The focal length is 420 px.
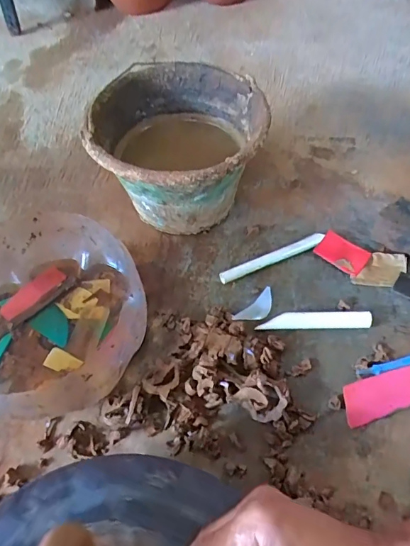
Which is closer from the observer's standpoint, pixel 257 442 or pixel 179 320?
pixel 257 442

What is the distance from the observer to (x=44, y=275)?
60.5cm

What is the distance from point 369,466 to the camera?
18.35 inches

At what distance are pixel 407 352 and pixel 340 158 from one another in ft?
1.22

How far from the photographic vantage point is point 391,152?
0.74 metres

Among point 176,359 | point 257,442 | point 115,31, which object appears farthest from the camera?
point 115,31

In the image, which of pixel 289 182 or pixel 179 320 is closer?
pixel 179 320

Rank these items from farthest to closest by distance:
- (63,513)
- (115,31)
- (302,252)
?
(115,31)
(302,252)
(63,513)

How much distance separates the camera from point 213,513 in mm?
367

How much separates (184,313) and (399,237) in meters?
0.32

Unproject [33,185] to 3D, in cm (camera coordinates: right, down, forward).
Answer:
(-31.1, -15.9, 76.4)

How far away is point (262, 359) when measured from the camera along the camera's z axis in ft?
1.70

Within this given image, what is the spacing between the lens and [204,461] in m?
0.48

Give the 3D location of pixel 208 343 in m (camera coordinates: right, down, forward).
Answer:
(0.004, 0.091, 0.544)

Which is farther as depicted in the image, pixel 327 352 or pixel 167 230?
pixel 167 230

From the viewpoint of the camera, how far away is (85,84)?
95.7 cm

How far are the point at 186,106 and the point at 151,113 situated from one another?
59 millimetres

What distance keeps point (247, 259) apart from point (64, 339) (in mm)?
280

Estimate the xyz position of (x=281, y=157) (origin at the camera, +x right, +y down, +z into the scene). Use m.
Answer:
(0.138, -0.208, 0.760)

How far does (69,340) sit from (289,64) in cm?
78.8

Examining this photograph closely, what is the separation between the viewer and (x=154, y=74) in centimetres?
66.0

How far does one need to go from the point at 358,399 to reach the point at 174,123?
0.50m

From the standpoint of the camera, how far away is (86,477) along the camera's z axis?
1.285ft
